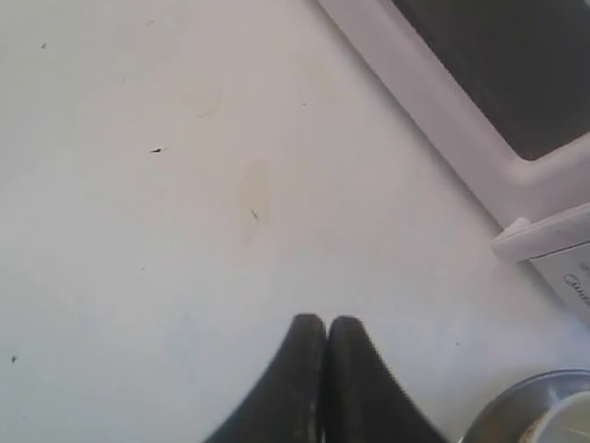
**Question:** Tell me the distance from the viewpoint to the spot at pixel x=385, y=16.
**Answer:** Approximately 43.8 cm.

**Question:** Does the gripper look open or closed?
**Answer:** It looks closed, with its two dark fingers side by side and almost touching.

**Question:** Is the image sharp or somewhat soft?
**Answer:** It is somewhat soft, with the dark shape at the bottom edge looking especially blurry.

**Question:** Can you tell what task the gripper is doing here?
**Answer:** Not for certain, as it is just over a mostly bare white surface and doesn't appear to be holding anything.

